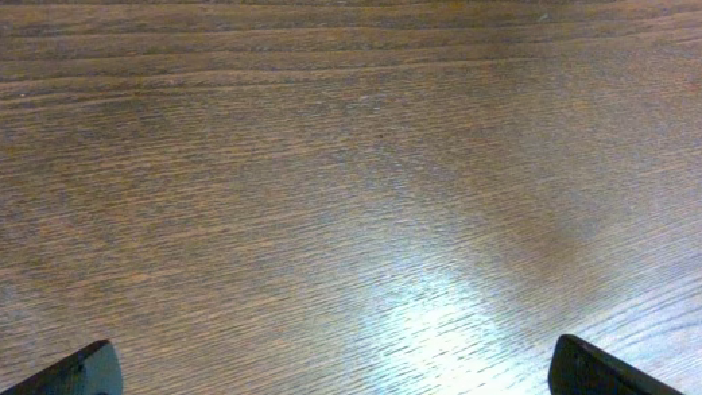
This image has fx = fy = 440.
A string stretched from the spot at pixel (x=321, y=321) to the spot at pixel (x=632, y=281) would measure 173 millimetres.
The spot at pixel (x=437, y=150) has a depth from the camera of 174 millimetres.
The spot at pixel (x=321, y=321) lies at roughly 166 millimetres from the camera.
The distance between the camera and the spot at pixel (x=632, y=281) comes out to 232 millimetres.
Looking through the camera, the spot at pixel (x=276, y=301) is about 158 millimetres away.
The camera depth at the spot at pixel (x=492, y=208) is 189 millimetres.
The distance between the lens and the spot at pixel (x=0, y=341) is 125 millimetres.
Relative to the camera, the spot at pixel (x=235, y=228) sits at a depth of 148 millimetres.
